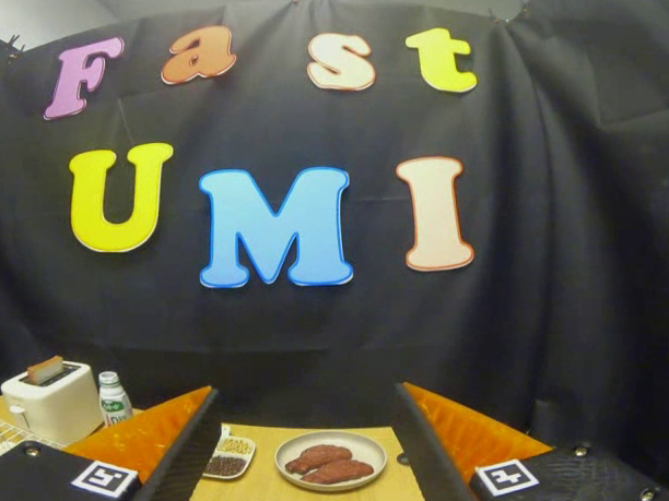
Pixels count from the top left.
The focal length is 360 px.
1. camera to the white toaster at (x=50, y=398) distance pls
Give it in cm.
42.2 centimetres
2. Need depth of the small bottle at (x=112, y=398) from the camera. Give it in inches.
19.3 inches
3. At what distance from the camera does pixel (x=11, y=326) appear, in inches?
27.5 inches
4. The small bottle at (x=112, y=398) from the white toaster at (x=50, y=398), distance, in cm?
12.1 centimetres
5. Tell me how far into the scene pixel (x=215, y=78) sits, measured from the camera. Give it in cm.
79.0 centimetres
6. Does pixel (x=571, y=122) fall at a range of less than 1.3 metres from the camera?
yes
